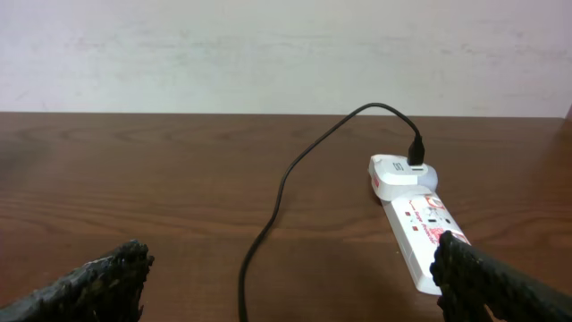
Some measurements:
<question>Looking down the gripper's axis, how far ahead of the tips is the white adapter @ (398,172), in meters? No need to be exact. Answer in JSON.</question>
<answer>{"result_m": 0.21}</answer>
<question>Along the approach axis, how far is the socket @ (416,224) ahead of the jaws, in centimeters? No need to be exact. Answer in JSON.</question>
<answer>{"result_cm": 16}</answer>
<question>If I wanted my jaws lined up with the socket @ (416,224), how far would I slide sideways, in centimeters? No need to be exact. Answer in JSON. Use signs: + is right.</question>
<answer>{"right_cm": 13}</answer>
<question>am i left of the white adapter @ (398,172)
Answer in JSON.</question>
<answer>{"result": true}</answer>
